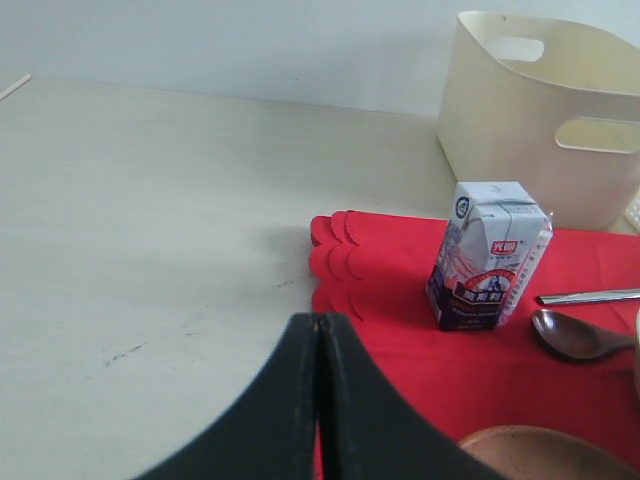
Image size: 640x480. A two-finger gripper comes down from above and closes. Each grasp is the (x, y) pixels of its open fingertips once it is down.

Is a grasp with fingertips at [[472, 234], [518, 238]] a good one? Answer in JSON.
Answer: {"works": false, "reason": "finger_hits_object"}

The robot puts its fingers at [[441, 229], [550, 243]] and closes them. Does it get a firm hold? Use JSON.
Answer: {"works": true}

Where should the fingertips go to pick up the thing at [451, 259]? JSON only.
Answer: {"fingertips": [[430, 211], [560, 258]]}

